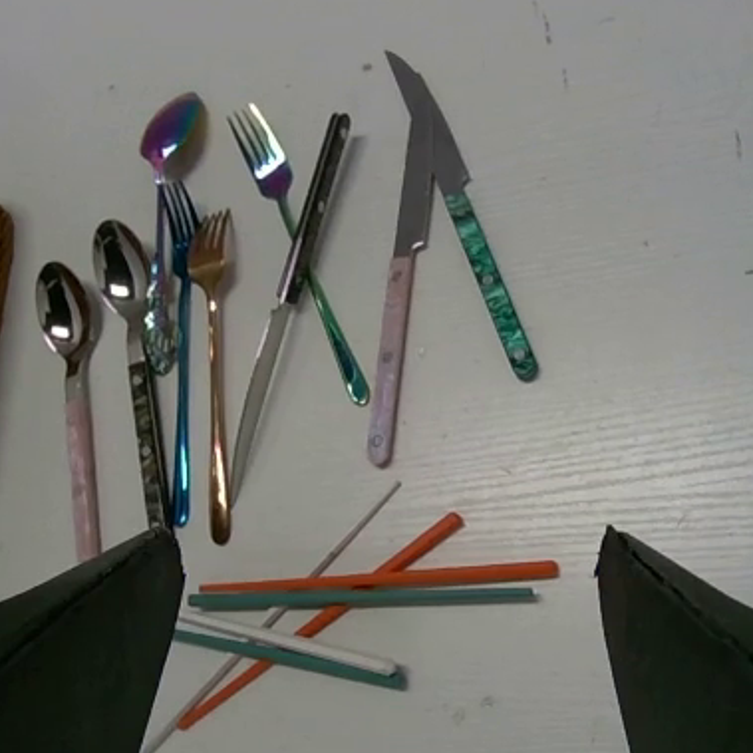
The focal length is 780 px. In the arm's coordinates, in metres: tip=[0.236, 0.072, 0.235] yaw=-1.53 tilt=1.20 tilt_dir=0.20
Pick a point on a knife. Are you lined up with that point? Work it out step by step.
Knife: at (338, 124)
Going straight down, the gripper lands at: (589, 628)
Error right in the image ≈ -0.124 m
Error up in the image ≈ 0.285 m
Image right, in the arm's axes = (cos(yaw), sin(yaw)) = (cos(-1.53), sin(-1.53)) = (0.041, -0.999)
Image up, in the arm's axes = (-sin(yaw), cos(yaw)) = (0.999, 0.041)
Move = error right * image right + error up * image up = -0.124 * (0.041, -0.999) + 0.285 * (0.999, 0.041) = (0.280, 0.136) m
New position = tip + move = (0.236, 0.072) + (0.280, 0.136) = (0.516, 0.208) m
Length of the move = sqrt(0.280^2 + 0.136^2) = 0.311 m
Lined up (within 0.02 m)? 0.311 >= 0.02, so no
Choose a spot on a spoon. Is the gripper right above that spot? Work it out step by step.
Spoon: at (60, 297)
Going straight down, the gripper lands at: (589, 628)
Error right in the image ≈ -0.318 m
Error up in the image ≈ 0.209 m
Image right, in the arm's axes = (cos(yaw), sin(yaw)) = (cos(-1.53), sin(-1.53)) = (0.041, -0.999)
Image up, in the arm's axes = (-sin(yaw), cos(yaw)) = (0.999, 0.041)
Move = error right * image right + error up * image up = -0.318 * (0.041, -0.999) + 0.209 * (0.999, 0.041) = (0.196, 0.326) m
New position = tip + move = (0.236, 0.072) + (0.196, 0.326) = (0.432, 0.398) m
Length of the move = sqrt(0.196^2 + 0.326^2) = 0.380 m
Lined up (within 0.02 m)? 0.380 >= 0.02, so no
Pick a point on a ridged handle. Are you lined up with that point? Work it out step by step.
Ridged handle: at (475, 247)
Going straight down, the gripper lands at: (589, 628)
Error right in the image ≈ -0.048 m
Error up in the image ≈ 0.197 m
Image right, in the arm's axes = (cos(yaw), sin(yaw)) = (cos(-1.53), sin(-1.53)) = (0.041, -0.999)
Image up, in the arm's axes = (-sin(yaw), cos(yaw)) = (0.999, 0.041)
Move = error right * image right + error up * image up = -0.048 * (0.041, -0.999) + 0.197 * (0.999, 0.041) = (0.195, 0.056) m
New position = tip + move = (0.236, 0.072) + (0.195, 0.056) = (0.431, 0.128) m
Length of the move = sqrt(0.195^2 + 0.056^2) = 0.203 m
Lined up (within 0.02 m)? 0.203 >= 0.02, so no
